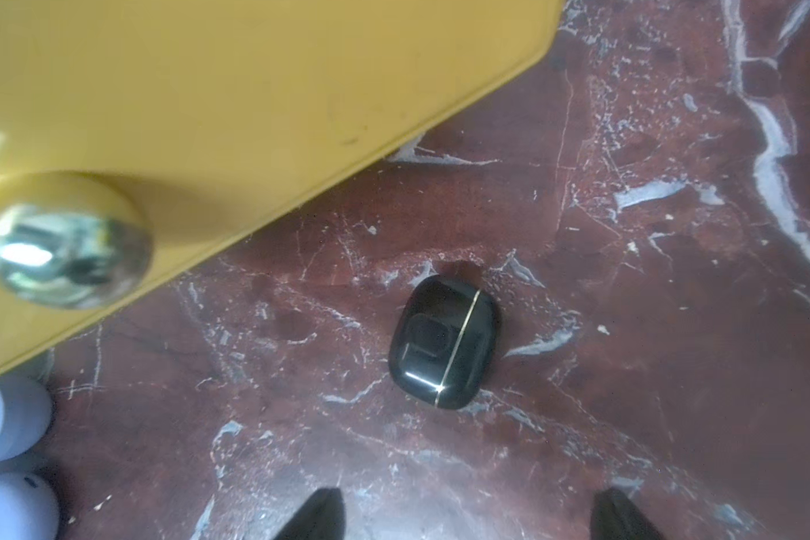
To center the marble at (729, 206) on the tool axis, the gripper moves 12.5 centimetres right and 3.7 centimetres up.
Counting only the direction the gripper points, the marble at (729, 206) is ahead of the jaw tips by 12.0 centimetres.
